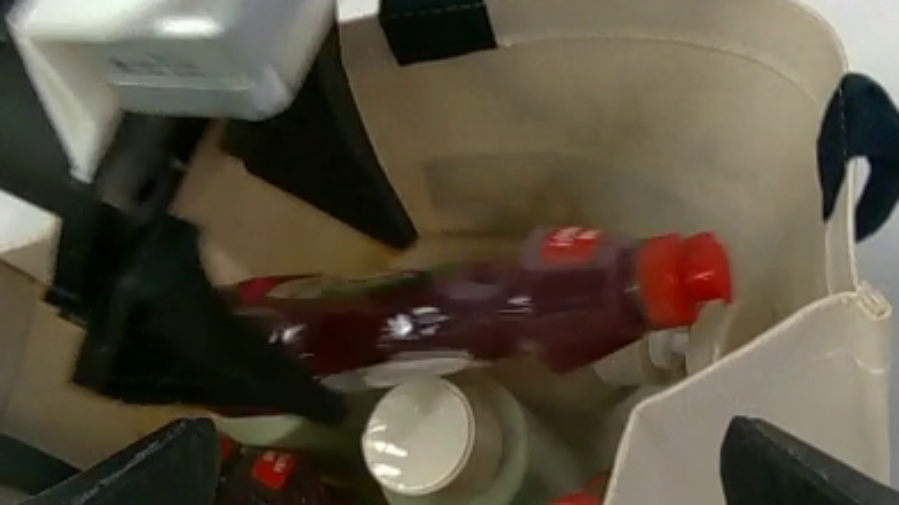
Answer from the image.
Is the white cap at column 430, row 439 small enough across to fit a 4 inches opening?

yes

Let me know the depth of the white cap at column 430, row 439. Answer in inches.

13.6 inches

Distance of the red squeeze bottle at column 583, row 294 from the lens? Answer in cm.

31.4 centimeters

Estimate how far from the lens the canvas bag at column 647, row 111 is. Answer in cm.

35.9 centimeters

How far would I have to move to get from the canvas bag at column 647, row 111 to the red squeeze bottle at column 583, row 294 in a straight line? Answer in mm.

92 millimeters

